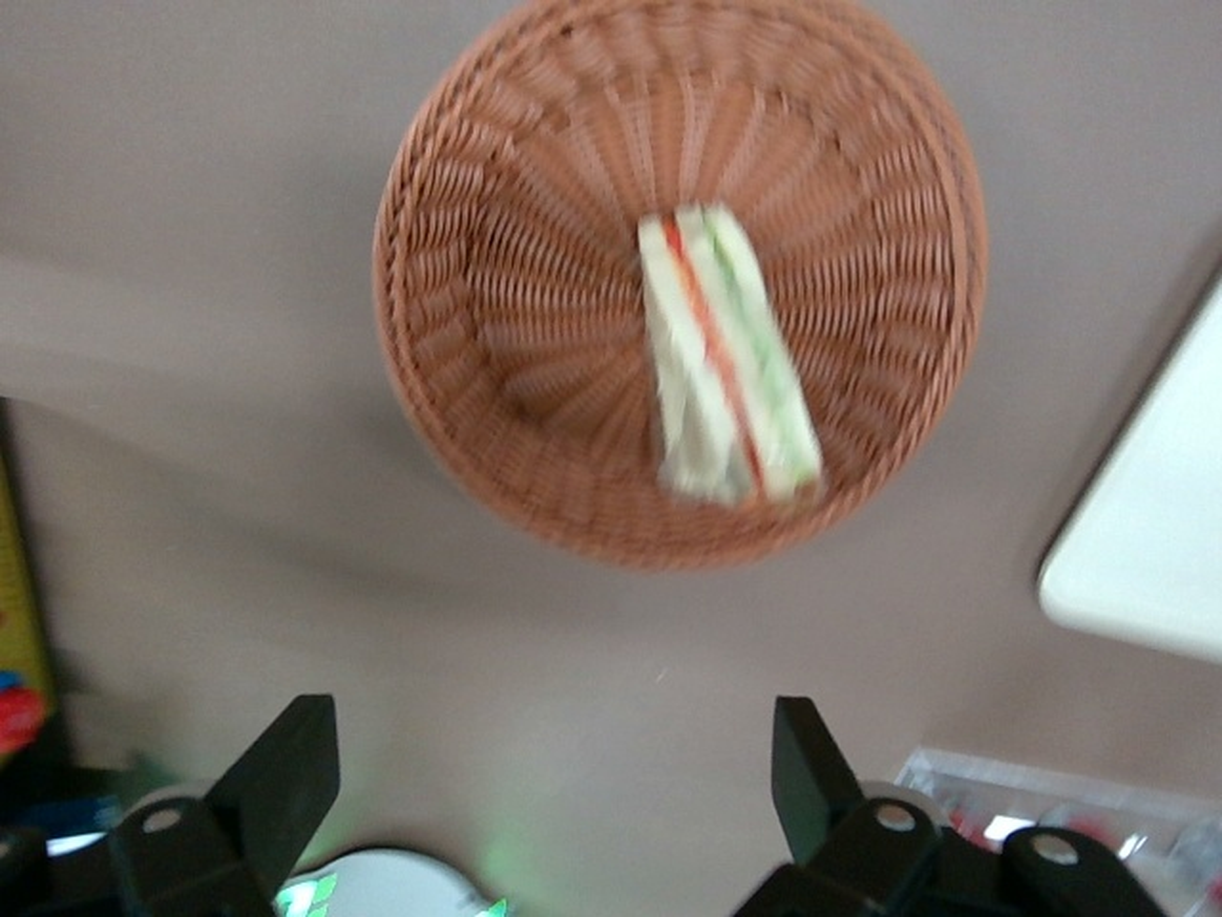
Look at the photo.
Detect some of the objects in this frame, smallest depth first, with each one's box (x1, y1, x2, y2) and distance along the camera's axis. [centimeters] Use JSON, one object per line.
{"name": "wrapped sandwich", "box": [638, 206, 823, 506], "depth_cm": 31.5}
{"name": "brown wicker basket", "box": [374, 0, 987, 567], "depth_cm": 39.9}
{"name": "clear plastic container", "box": [897, 749, 1222, 917], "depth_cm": 58.9}

